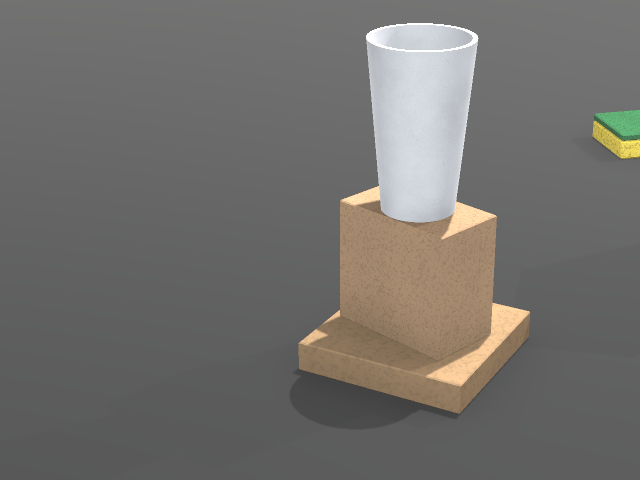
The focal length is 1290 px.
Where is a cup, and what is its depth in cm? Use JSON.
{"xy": [420, 115], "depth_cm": 75.2}
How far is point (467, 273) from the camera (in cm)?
79.2
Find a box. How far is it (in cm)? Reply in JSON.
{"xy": [417, 275], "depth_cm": 78.8}
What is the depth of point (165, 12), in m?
1.72
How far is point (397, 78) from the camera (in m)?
0.74
